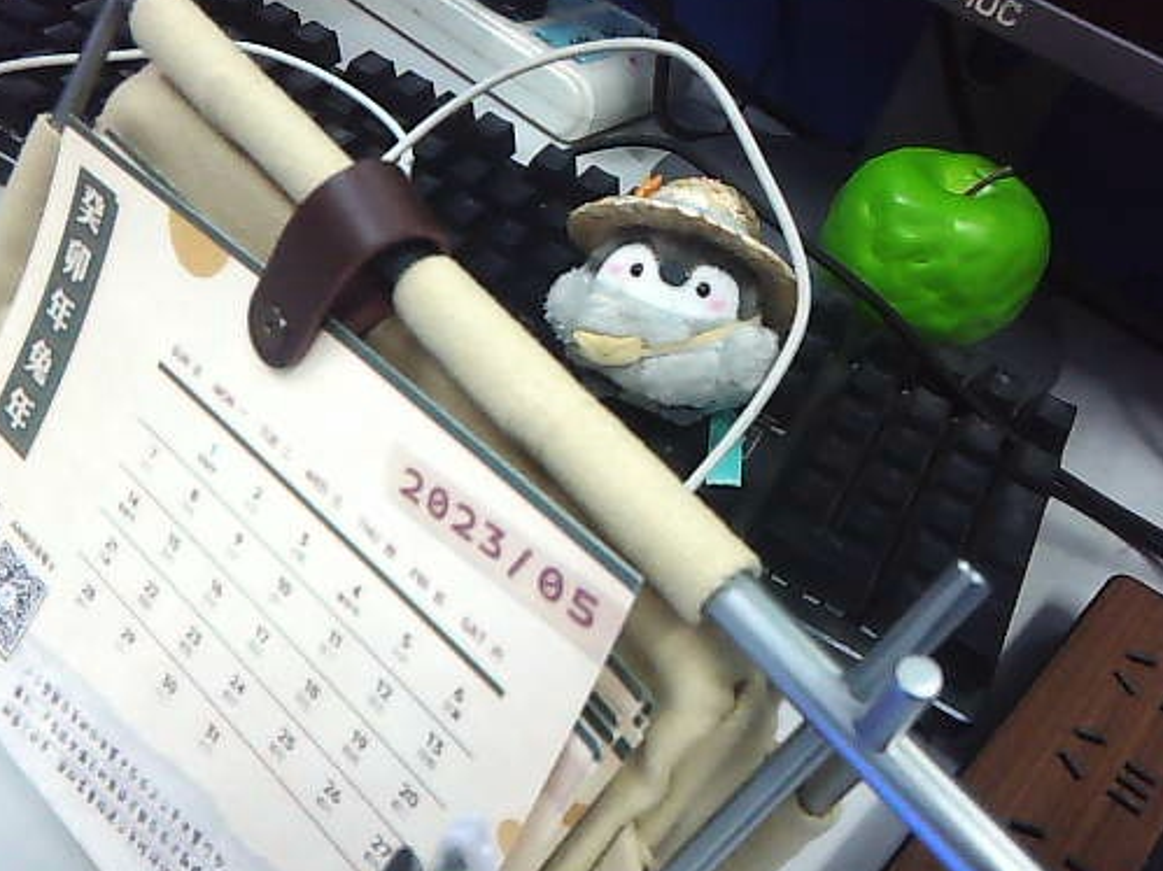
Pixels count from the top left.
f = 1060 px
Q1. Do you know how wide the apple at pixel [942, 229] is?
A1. Approx. 77 mm

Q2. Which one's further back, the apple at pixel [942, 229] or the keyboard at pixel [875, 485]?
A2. The apple

